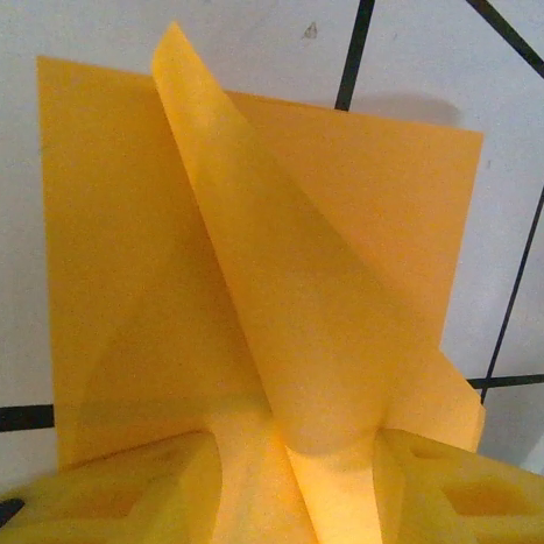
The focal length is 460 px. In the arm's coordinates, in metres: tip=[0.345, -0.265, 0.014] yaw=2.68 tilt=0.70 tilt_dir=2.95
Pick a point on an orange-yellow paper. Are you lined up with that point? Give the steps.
Orange-yellow paper: pixel (253, 251)
Going straight down, the gripper lands at: (267, 432)
Gap right in the picture ≈ -0.007 m
Gap up in the picture ≈ 0.042 m
Picture right, in the arm's axes = (cos(yaw), sin(yaw)) = (cos(2.68), sin(2.68)) = (-0.895, 0.445)
Picture up, in the arm's axes = (-sin(yaw), cos(yaw)) = (-0.445, -0.895)
Move = gap right · picture right + gap up · picture up = -0.007 · (-0.895, 0.445) + 0.042 · (-0.445, -0.895) = (-0.012, -0.041) m
New position = tip + move = (0.345, -0.265) + (-0.012, -0.041) = (0.333, -0.306) m
Distance to move = √((-0.012)² + (-0.041)²) = 0.043 m
Lined up (within 0.02 m)? 0.043 ≥ 0.02, so no
